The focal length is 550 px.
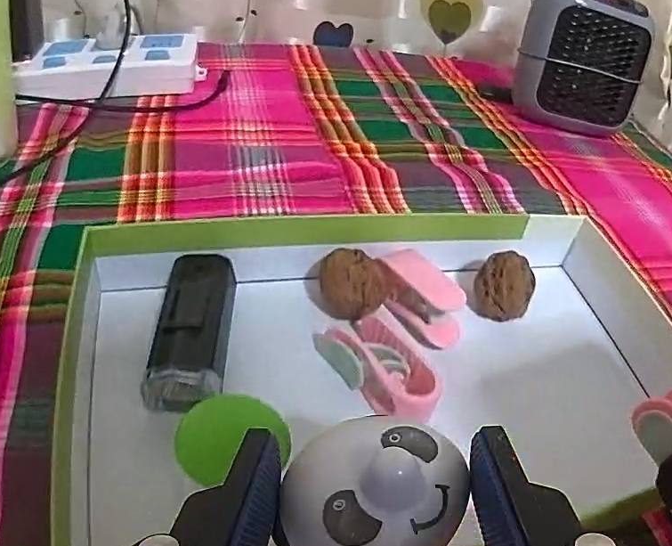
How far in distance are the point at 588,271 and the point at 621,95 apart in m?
0.242

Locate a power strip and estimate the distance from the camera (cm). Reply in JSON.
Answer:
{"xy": [101, 61], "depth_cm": 36.3}

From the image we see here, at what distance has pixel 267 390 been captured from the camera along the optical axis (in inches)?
7.91

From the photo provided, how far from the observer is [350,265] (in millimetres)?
225

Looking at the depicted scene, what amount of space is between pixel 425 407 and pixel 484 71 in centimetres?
44.6

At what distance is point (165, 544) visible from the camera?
0.077 meters

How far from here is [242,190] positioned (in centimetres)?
29.6

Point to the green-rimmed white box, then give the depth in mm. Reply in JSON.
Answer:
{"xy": [606, 276], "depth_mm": 250}

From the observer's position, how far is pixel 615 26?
1.231 ft

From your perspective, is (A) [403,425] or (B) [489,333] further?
(B) [489,333]

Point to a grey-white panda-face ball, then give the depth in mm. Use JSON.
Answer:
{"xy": [376, 504], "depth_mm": 102}

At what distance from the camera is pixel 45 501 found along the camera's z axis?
152 millimetres

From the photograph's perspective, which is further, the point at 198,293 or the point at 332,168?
the point at 332,168

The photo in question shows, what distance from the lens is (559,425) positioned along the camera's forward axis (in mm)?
205

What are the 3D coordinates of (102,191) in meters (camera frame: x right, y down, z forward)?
(-0.129, -0.045, 0.281)

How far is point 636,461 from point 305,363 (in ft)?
0.473

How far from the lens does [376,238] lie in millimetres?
241

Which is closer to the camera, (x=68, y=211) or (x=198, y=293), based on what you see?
(x=198, y=293)

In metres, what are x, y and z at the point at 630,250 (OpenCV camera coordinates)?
(0.187, -0.016, 0.313)

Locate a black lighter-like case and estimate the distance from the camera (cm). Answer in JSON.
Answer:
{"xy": [190, 329], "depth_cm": 18.9}

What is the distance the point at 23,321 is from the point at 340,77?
336 mm
